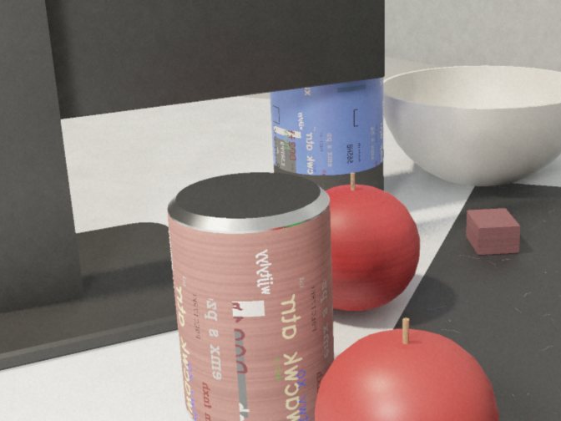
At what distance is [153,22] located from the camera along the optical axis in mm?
530

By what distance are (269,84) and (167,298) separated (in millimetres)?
156

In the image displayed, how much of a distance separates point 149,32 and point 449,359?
29.6 centimetres

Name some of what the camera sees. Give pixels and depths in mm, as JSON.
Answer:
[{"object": "block", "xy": [492, 231], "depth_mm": 586}, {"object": "bowl", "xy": [484, 132], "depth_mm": 668}, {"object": "can", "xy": [252, 295], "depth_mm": 371}]

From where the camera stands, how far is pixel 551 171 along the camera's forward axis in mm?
762

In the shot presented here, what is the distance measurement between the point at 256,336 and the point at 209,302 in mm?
25

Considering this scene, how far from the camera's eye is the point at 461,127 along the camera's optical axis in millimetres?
671

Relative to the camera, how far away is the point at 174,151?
34.59 inches

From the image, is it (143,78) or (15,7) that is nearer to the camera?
(15,7)

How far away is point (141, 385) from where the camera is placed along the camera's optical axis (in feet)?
1.485

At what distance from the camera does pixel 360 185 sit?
519mm

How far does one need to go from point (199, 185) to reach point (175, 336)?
0.128m

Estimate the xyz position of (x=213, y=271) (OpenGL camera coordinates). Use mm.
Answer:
(-29, -26, -370)

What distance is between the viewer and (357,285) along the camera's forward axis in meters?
0.487

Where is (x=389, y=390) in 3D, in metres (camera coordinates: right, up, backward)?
(0.041, -0.067, -0.323)

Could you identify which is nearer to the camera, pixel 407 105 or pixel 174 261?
pixel 174 261

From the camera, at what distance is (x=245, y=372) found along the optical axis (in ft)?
1.259
